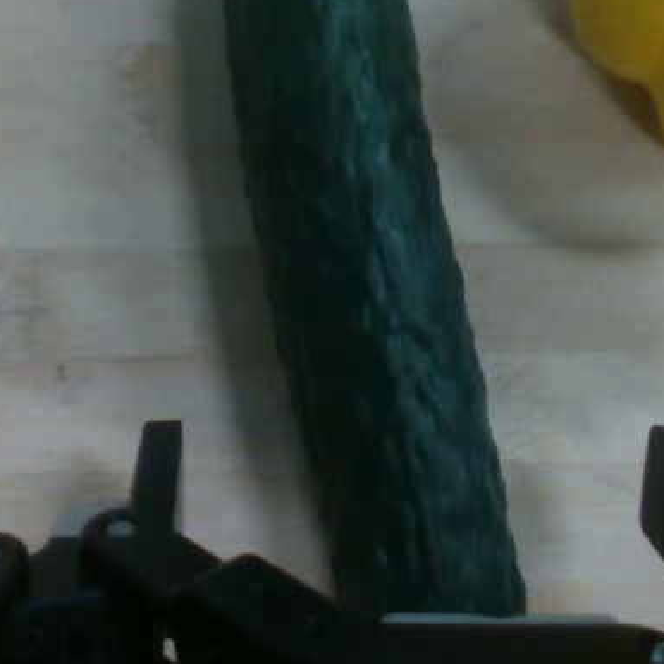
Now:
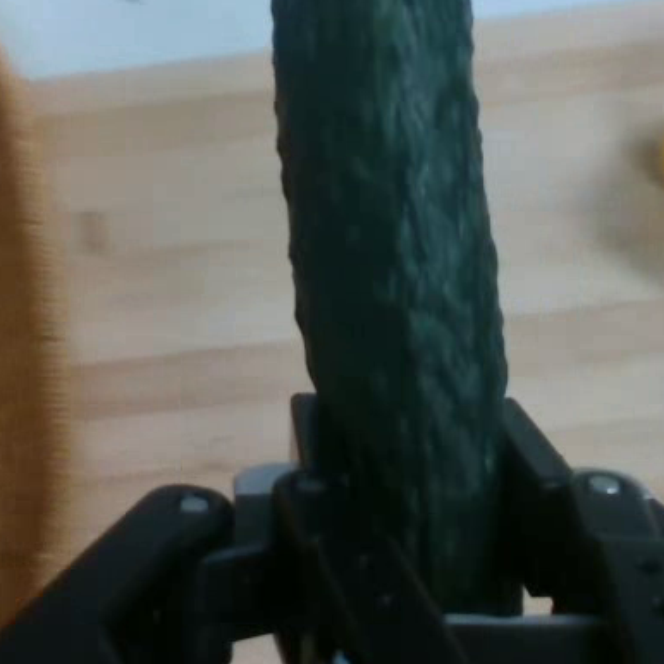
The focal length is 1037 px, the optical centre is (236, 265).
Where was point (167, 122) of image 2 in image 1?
out of view
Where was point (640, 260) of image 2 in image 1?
[498, 170]
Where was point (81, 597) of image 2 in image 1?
on the gripper
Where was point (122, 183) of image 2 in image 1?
out of view
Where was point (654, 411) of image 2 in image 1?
hidden
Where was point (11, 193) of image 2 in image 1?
out of view
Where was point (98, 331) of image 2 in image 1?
out of view
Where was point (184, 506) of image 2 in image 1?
on the gripper
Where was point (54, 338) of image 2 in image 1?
out of view
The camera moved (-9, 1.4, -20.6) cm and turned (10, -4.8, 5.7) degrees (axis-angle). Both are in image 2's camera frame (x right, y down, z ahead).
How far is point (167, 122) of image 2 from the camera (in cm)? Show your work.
In image 1: out of view, so can't triangulate
Depth by eye ≈ 46.9 cm
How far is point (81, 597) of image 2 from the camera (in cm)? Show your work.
In image 1: it moves with the camera, so can't triangulate
Depth by eye ≈ 11.1 cm
